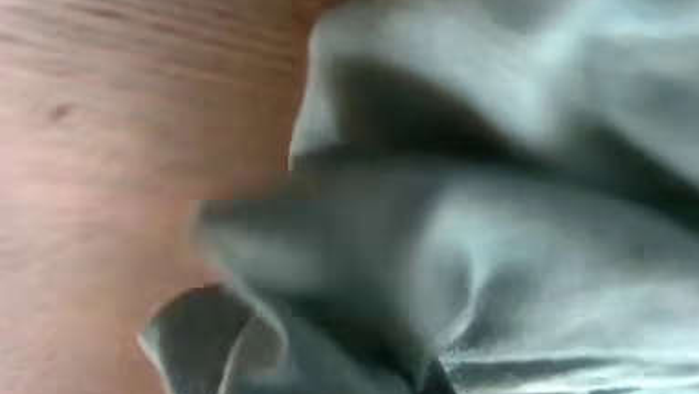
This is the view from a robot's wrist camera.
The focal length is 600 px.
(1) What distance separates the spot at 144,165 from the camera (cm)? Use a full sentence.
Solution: The depth of the spot at 144,165 is 9.0 centimeters.
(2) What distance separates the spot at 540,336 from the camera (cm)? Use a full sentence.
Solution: The depth of the spot at 540,336 is 9.9 centimeters.
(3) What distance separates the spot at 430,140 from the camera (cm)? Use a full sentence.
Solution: The depth of the spot at 430,140 is 7.6 centimeters.
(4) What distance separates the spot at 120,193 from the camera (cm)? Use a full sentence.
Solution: The depth of the spot at 120,193 is 9.7 centimeters.
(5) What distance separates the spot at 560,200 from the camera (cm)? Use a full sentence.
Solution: The depth of the spot at 560,200 is 7.9 centimeters.
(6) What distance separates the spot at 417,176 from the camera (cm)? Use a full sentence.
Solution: The depth of the spot at 417,176 is 7.7 centimeters.
